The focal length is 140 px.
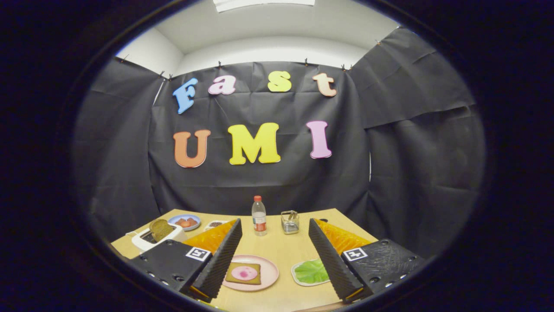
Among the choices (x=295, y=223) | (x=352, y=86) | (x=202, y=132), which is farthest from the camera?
(x=352, y=86)

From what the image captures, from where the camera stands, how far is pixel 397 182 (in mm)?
648

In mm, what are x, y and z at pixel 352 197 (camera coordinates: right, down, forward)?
(571, 347, 963)

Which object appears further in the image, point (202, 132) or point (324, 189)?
point (324, 189)

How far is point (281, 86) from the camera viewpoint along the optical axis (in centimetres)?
94.7

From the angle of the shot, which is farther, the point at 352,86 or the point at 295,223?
the point at 352,86

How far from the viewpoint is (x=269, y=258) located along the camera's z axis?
380 mm

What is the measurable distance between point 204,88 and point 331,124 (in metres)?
1.08

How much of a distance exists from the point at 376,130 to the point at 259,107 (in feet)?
2.94

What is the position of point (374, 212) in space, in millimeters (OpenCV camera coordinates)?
(742, 484, 838)

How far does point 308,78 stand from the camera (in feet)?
3.20

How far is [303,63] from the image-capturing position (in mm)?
971

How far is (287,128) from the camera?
0.96m

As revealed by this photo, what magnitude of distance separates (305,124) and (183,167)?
0.97 m

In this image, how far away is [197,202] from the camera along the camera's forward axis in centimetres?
84.6

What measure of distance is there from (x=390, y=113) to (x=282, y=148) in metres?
0.83

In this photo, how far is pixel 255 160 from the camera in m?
0.94
